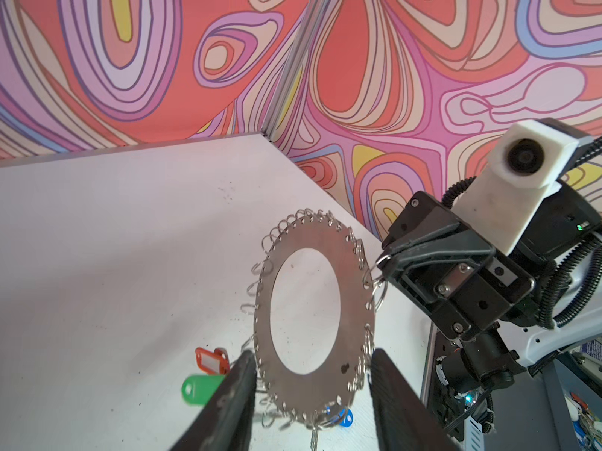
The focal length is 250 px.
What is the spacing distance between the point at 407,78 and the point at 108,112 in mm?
665

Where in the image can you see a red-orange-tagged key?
(212, 359)

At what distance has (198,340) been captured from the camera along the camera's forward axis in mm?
352

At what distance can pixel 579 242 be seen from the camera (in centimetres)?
20.2

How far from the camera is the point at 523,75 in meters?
0.511

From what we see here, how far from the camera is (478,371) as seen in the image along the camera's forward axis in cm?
42.3

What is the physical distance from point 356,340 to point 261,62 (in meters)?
0.750

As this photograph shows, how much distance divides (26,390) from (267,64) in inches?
29.68

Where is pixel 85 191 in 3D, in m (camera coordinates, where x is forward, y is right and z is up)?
(0.424, -0.345, 0.051)

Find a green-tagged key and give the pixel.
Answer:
(201, 388)

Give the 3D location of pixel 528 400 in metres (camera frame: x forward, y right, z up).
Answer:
(0.562, 0.526, -0.379)

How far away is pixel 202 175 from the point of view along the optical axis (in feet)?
1.885

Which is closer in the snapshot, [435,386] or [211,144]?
[435,386]

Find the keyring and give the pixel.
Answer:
(357,312)

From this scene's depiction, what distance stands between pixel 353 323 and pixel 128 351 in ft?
0.993

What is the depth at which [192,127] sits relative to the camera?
65.9 cm

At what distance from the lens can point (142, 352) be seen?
0.316 meters

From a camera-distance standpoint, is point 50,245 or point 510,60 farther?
point 510,60

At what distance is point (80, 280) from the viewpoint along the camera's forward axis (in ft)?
1.110

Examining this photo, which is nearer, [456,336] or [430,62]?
[456,336]
